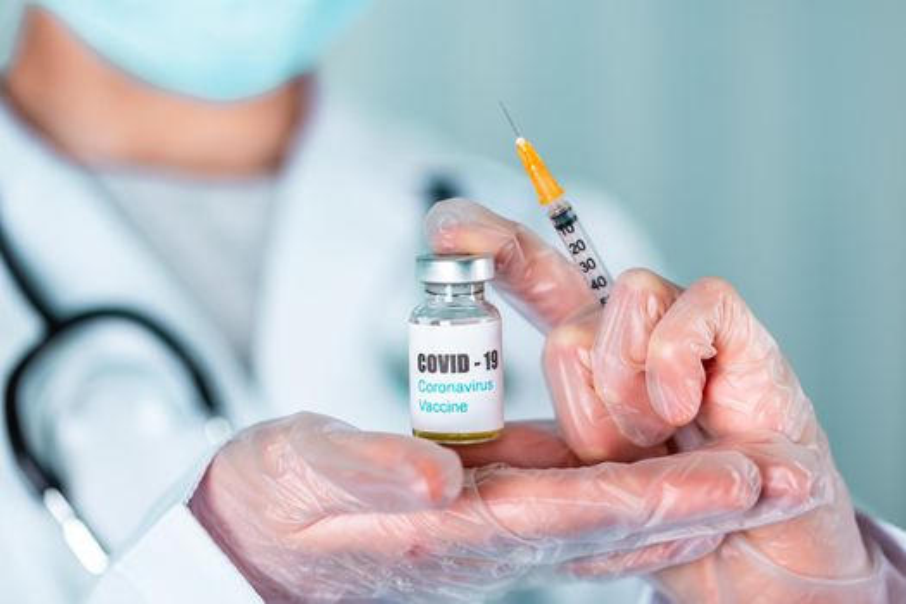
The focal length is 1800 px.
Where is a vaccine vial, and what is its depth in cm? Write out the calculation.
Position in the image: (456, 352)
Edge pixels: (453, 256), (459, 444)
Size in pixels = sqrt((459 - 453)^2 + (444 - 256)^2) = 188 px
Physical size ≈ 4.8 cm
Distance = focal length * physical size / size in pixels = 1800 * 4.8 / 188 = 46.0 cm
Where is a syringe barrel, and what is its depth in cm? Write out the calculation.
Position in the image: (580, 249)
Edge pixels: (554, 202), (606, 302)
Size in pixels = sqrt((606 - 554)^2 + (302 - 202)^2) = 113 px
Physical size ≈ 3.0 cm
Distance = focal length * physical size / size in pixels = 1800 * 3.0 / 113 = 47.8 cm
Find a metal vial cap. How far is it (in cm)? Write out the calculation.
Position in the image: (454, 268)
Edge pixels: (416, 268), (492, 268)
Size in pixels = 492 - 416 = 76 px
Physical size ≈ 1.9 cm
Distance = focal length * physical size / size in pixels = 1800 * 1.9 / 76 = 45.0 cm
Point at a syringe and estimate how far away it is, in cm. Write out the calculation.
Position in the image: (563, 218)
Edge pixels: (501, 104), (608, 297)
Size in pixels = sqrt((608 - 501)^2 + (297 - 104)^2) = 221 px
Physical size ≈ 5.9 cm
Distance = focal length * physical size / size in pixels = 1800 * 5.9 / 221 = 48.1 cm
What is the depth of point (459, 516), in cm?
43.1
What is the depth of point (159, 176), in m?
0.61
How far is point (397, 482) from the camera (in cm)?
40.0
